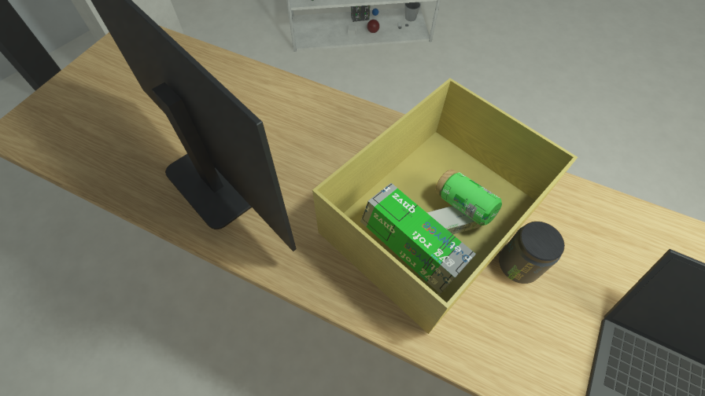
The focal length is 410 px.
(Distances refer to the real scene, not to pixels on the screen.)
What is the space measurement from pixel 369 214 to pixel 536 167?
36.7 centimetres

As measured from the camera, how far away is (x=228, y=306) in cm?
150.0

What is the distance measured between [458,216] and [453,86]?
0.917 feet

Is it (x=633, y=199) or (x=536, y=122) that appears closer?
(x=633, y=199)

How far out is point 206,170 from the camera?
0.836 m

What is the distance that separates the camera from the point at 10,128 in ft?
3.297

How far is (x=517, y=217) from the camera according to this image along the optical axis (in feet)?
2.904

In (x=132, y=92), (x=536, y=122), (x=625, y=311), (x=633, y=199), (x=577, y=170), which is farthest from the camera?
(x=536, y=122)

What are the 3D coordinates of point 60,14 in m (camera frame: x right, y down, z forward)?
(-1.543, -0.972, 2.150)

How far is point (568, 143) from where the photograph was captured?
191.5cm

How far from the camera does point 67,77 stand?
3.606 ft

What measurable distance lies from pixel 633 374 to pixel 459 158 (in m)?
0.534

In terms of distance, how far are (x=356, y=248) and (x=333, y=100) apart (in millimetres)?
474

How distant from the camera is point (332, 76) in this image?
213.2cm

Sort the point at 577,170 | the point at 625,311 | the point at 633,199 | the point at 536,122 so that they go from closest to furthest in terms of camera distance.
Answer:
the point at 625,311 → the point at 633,199 → the point at 577,170 → the point at 536,122

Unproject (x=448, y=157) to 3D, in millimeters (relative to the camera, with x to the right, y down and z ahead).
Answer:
(230, -97, 967)

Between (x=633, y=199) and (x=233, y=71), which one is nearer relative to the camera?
(x=633, y=199)

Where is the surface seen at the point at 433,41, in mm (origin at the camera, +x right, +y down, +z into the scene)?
(458, -884, 2287)

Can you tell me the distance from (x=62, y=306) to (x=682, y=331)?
182.9 centimetres

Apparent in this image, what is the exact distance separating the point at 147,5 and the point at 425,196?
1.596 metres

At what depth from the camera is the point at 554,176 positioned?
825 mm

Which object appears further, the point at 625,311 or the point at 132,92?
the point at 132,92

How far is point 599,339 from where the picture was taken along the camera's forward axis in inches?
29.46
